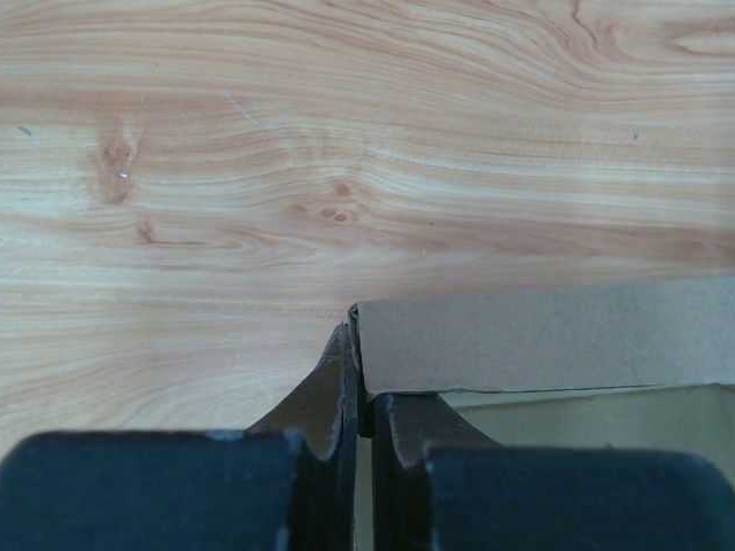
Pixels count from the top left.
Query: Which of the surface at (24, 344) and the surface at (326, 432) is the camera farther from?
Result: surface at (24, 344)
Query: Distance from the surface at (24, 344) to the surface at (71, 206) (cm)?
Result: 6
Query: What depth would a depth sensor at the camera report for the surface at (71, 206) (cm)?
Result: 20
